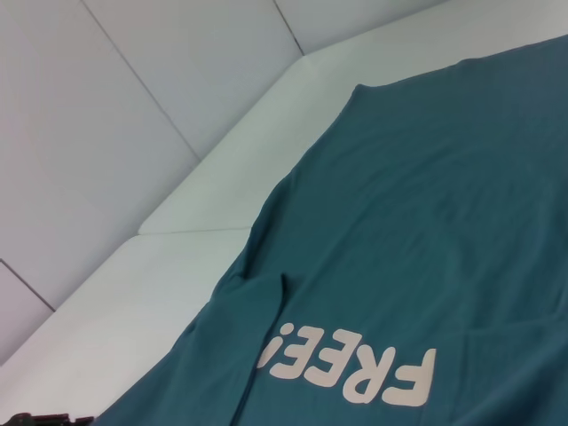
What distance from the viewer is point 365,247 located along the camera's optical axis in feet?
1.727

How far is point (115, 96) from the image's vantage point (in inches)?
37.76

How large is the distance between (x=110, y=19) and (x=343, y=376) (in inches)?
31.43

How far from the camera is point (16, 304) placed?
85.0 cm

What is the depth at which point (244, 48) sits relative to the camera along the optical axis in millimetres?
1155

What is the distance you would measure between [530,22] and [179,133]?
2.074 ft

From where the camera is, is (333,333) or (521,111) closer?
(333,333)

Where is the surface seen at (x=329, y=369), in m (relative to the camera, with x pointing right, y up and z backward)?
(0.032, -0.122, -0.425)

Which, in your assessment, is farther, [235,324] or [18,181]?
[18,181]

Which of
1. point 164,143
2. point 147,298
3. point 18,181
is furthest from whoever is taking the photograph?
point 164,143

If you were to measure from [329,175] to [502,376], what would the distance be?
1.297 ft

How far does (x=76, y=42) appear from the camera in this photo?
0.911 metres

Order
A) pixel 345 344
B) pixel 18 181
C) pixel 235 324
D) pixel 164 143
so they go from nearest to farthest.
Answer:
pixel 345 344, pixel 235 324, pixel 18 181, pixel 164 143

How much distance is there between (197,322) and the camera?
0.572m

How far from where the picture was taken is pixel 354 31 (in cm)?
113.6

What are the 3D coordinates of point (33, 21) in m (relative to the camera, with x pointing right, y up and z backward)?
(-0.407, 0.307, -0.862)

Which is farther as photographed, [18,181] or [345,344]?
[18,181]

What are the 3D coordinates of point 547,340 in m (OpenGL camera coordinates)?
(0.162, -0.079, -0.341)

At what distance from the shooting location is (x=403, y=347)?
40.0 centimetres

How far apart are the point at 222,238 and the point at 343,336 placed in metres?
0.328

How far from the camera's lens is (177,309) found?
0.650 meters

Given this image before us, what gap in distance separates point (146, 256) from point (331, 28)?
0.649 m

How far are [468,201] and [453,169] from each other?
0.066 m
